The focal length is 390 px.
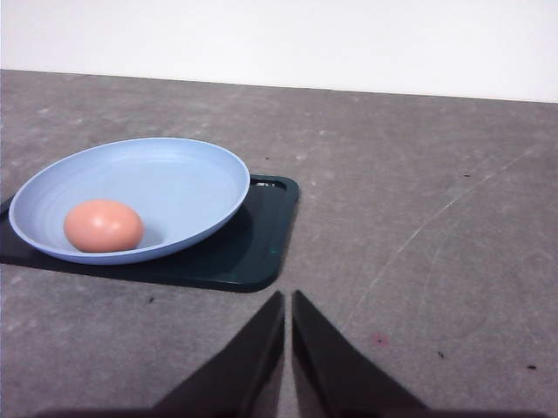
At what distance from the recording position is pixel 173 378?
231 mm

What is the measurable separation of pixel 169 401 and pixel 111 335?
0.706 ft

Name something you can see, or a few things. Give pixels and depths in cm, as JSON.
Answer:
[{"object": "plate", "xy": [184, 186], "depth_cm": 39.8}, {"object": "tray", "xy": [254, 252], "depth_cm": 31.7}, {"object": "egg", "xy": [103, 225], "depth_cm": 28.4}]

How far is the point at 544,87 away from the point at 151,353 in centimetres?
71.5

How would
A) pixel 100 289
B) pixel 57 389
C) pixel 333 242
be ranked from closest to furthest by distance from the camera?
pixel 57 389
pixel 100 289
pixel 333 242

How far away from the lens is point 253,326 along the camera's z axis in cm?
9.7

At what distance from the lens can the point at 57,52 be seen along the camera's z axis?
0.773m

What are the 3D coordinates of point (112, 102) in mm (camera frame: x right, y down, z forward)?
(-281, -171, 639)

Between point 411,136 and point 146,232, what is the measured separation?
370mm

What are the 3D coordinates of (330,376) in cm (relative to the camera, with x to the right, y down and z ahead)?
(0.8, 3.2, 7.5)

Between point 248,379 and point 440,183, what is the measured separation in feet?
1.311

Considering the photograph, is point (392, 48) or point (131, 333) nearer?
point (131, 333)

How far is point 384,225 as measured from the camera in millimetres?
362

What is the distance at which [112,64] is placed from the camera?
766mm

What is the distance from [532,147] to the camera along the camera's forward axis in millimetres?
507

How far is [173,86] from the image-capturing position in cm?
71.3

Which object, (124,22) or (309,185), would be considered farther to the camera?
(124,22)

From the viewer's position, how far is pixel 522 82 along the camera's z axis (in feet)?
2.154
